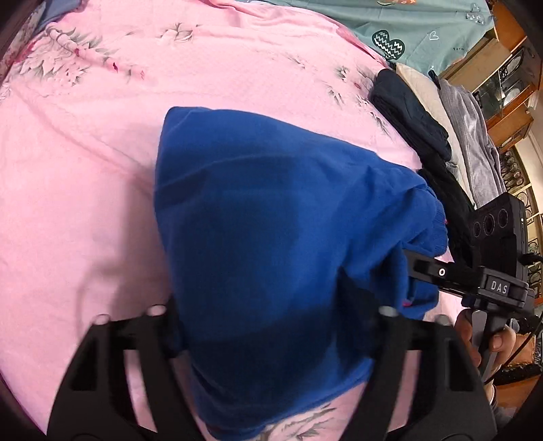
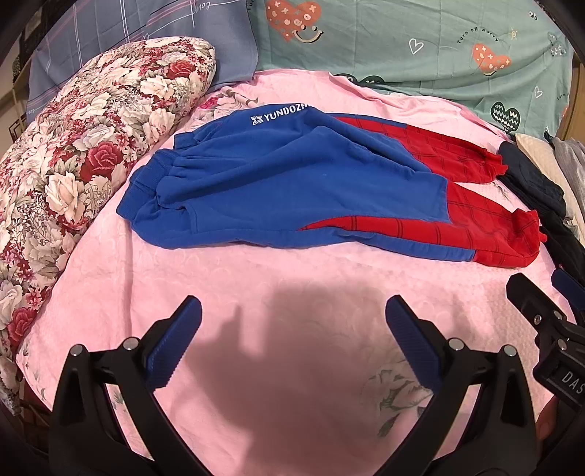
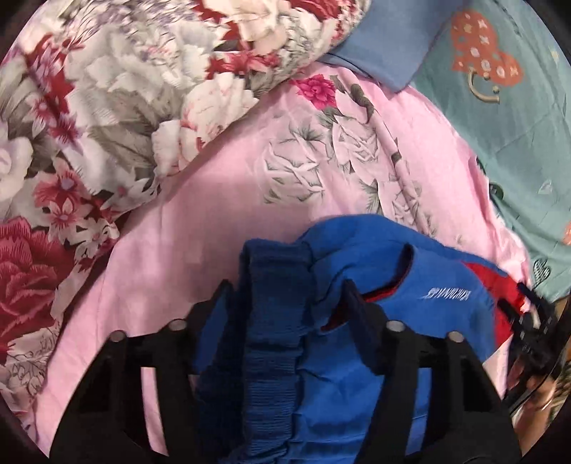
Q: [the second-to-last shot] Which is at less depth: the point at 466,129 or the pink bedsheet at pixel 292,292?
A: pink bedsheet at pixel 292,292
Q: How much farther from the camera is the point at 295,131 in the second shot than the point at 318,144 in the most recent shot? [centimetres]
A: 14.7
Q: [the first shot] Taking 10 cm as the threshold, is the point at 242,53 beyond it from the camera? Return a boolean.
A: True
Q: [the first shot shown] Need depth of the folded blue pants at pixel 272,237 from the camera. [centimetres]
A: 8.1
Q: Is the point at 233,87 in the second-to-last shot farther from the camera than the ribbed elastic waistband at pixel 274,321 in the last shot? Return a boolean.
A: True
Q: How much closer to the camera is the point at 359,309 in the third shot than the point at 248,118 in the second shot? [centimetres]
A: 24.6
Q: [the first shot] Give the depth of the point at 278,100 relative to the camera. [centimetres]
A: 20.2
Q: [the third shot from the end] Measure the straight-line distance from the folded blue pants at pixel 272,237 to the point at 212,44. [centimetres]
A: 26.1
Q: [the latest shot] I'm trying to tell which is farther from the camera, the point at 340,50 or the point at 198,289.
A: point at 340,50
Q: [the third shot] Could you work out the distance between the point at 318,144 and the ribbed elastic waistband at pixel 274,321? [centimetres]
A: 14.7
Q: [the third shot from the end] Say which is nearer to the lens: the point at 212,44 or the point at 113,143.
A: point at 113,143
